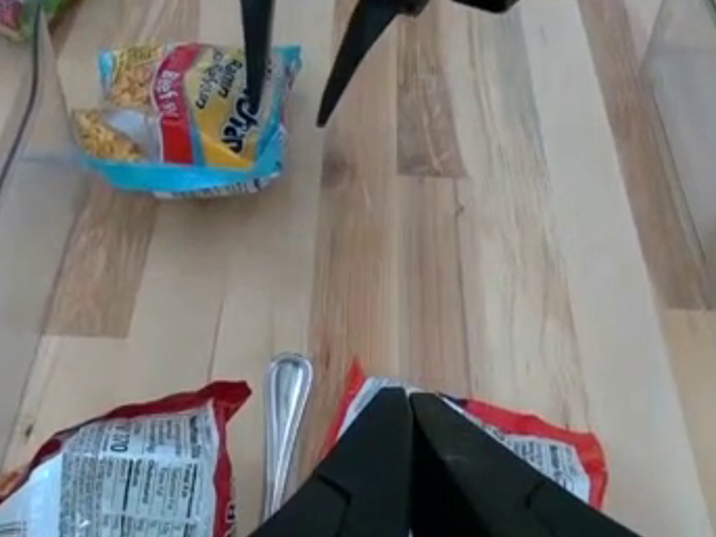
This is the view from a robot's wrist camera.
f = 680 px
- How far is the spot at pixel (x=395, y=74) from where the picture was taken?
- approximately 44.9 centimetres
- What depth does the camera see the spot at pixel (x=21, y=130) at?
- approximately 40.6 centimetres
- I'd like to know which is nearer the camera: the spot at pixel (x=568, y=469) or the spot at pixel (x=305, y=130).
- the spot at pixel (x=568, y=469)
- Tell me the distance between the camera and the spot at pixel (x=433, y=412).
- approximately 9.3 centimetres
